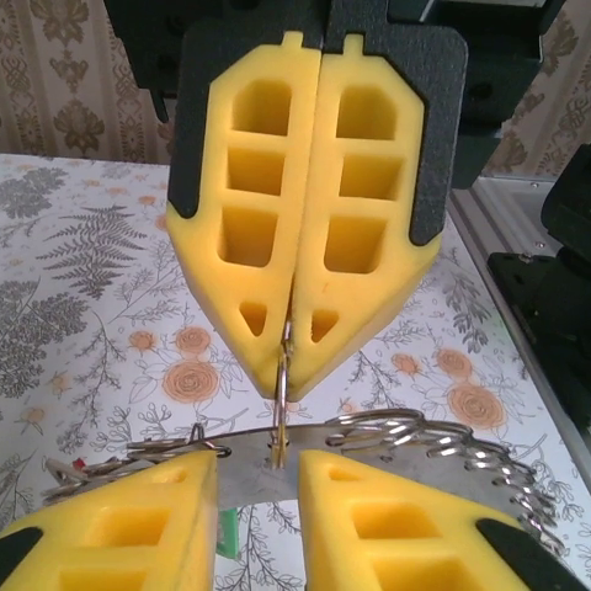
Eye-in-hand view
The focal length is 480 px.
To grab the green tag, do I steer left or right?
left
